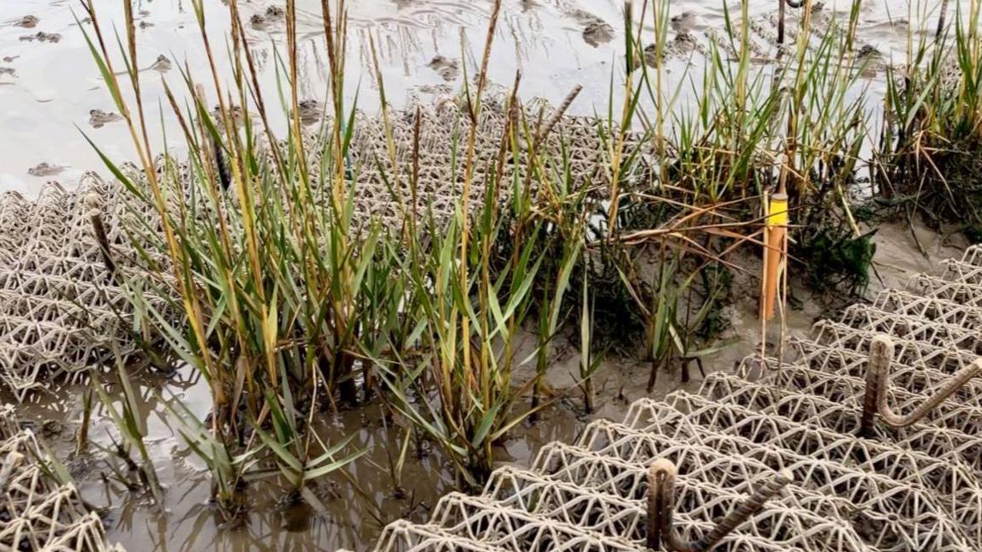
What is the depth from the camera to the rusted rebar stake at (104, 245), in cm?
270.7
